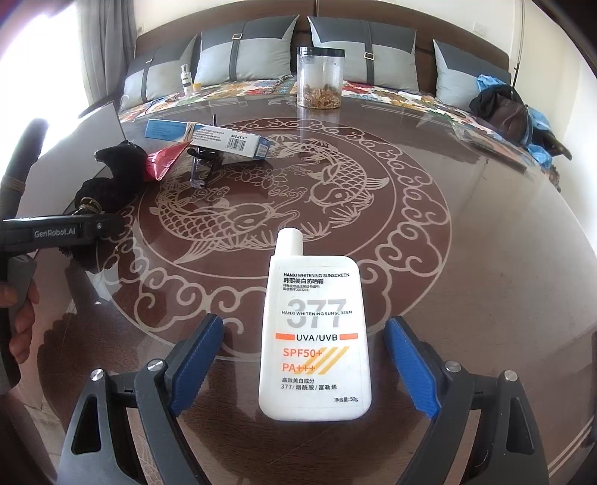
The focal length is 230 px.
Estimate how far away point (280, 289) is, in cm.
11.2
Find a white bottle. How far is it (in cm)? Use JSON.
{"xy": [313, 374], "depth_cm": 8.7}
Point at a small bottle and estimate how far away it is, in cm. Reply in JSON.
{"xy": [187, 83], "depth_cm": 75.5}
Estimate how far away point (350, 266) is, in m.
0.119
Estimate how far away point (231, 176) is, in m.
0.207
